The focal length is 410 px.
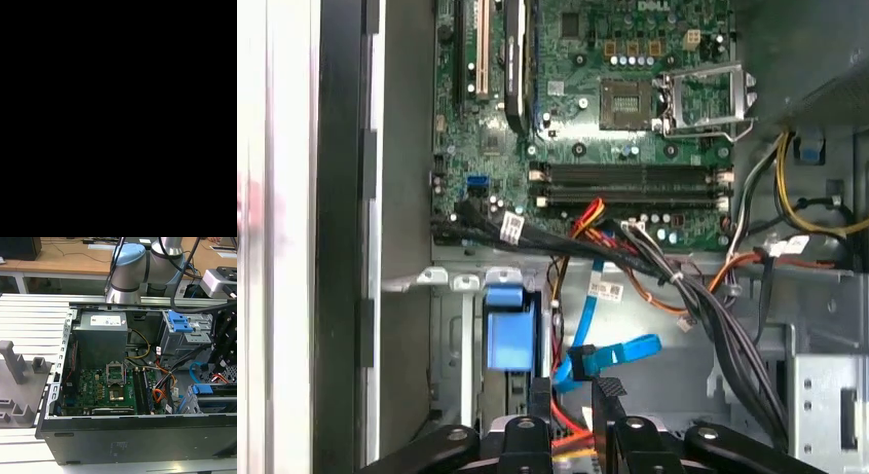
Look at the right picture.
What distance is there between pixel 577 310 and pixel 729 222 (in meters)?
0.14

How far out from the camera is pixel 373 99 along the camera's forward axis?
0.608ft

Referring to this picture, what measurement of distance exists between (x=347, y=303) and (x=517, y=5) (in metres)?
0.22

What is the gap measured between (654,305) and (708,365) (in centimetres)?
6.9

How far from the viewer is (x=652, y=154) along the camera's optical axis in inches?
13.26

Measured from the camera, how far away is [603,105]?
0.34 meters

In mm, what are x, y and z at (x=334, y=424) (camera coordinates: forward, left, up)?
(175, 96, -82)

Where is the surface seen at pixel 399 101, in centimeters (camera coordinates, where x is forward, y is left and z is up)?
(24.6, 9.3, 8.3)

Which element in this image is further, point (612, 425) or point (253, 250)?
point (253, 250)

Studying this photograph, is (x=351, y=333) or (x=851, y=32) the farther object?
(x=851, y=32)

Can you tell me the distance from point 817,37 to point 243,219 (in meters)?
0.46

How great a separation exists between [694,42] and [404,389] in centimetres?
34.0

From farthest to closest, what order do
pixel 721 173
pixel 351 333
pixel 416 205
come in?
1. pixel 721 173
2. pixel 416 205
3. pixel 351 333

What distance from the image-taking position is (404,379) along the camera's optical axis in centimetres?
27.4

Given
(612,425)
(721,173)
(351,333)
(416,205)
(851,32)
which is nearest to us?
(612,425)

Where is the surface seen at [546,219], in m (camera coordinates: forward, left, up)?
(0.334, 0.005, 0.014)

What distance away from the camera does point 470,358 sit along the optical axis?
195 millimetres

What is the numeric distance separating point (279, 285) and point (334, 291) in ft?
0.76

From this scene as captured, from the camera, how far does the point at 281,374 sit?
354 mm

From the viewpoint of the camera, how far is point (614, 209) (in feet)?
1.08

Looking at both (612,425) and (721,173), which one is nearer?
(612,425)

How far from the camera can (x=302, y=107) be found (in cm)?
35.6

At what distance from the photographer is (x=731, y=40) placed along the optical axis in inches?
13.43
